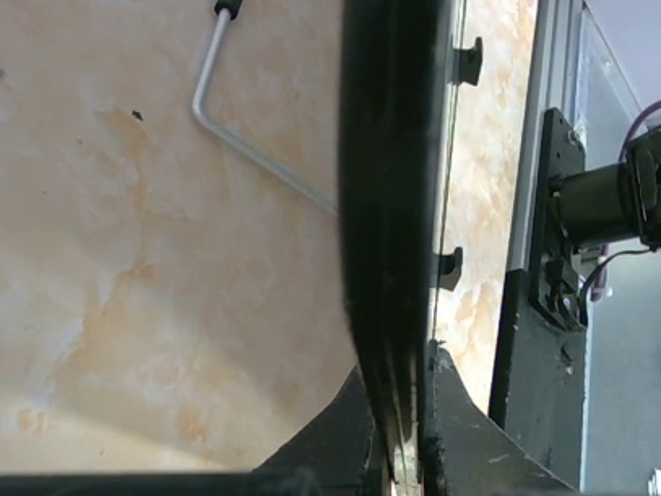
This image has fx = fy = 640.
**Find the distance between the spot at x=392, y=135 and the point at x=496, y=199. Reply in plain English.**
42.4 centimetres or so.

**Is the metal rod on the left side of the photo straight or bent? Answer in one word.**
Bent

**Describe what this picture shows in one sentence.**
A close-up view past a dark gripper shows a beige marbled surface with a bent silver rod lying on it, and a metal frame with a black cylindrical part on the right.

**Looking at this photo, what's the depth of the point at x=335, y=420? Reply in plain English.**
Maybe 10.1 centimetres.

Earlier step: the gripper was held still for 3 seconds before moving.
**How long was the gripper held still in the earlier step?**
3 seconds

